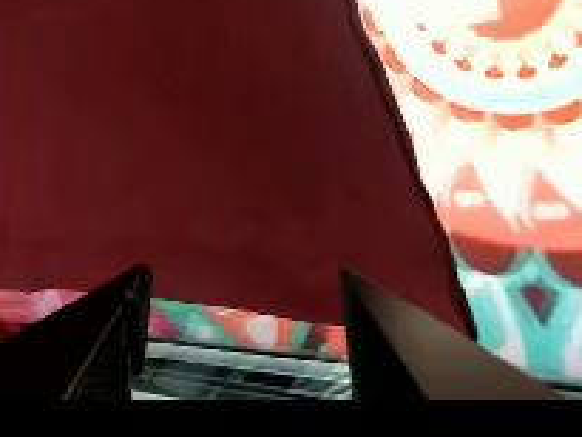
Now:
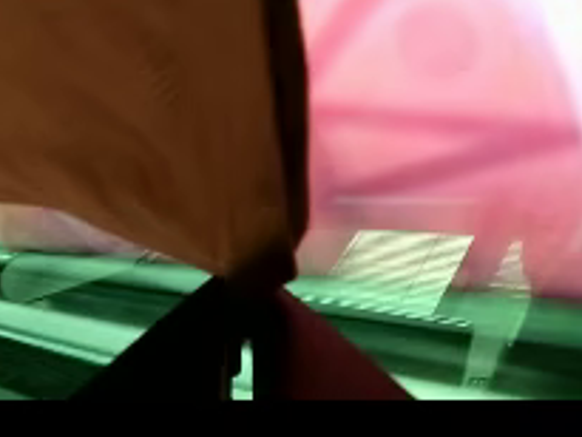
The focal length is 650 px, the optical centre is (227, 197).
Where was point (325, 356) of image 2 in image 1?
on the gripper
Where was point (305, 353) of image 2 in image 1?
on the gripper
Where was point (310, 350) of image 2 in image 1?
on the gripper
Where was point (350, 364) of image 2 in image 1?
on the gripper
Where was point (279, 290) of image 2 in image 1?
on the gripper
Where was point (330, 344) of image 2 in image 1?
on the gripper
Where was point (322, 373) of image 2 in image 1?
on the gripper
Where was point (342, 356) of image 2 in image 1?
on the gripper
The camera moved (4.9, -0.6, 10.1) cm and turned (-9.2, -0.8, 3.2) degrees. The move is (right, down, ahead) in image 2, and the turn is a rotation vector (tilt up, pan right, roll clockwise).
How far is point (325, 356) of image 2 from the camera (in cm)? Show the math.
Same point in image 1: it moves with the camera, so can't triangulate
Estimated depth ≈ 11.4 cm
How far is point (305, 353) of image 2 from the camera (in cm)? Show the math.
Same point in image 1: it moves with the camera, so can't triangulate
Estimated depth ≈ 11.5 cm
